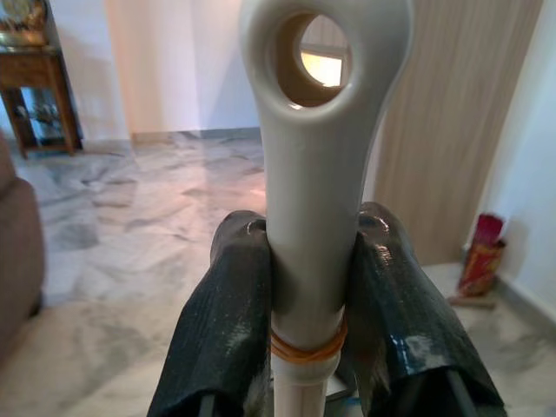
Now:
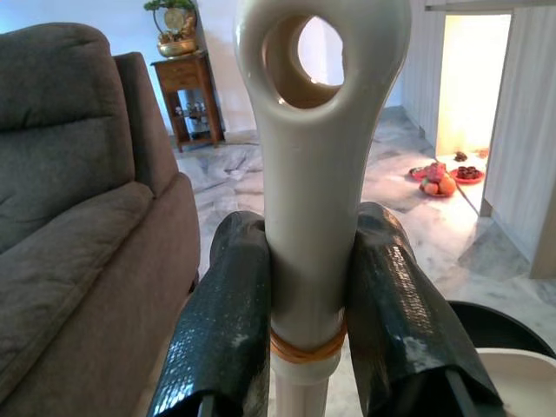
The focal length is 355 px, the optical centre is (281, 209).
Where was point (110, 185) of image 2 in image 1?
out of view
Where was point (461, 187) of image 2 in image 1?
hidden
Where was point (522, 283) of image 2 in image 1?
hidden
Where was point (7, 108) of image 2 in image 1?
out of view
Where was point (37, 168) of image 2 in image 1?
out of view
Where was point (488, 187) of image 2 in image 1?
hidden
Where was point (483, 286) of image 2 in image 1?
hidden
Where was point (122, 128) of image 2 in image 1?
out of view
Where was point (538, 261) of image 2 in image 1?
hidden
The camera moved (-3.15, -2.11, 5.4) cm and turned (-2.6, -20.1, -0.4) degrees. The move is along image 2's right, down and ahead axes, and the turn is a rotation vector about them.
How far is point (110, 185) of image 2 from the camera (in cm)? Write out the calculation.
In image 1: out of view, so can't triangulate
Depth ≈ 89.8 cm
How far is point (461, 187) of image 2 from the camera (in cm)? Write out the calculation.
In image 1: hidden, so can't triangulate
Depth ≈ 166.4 cm
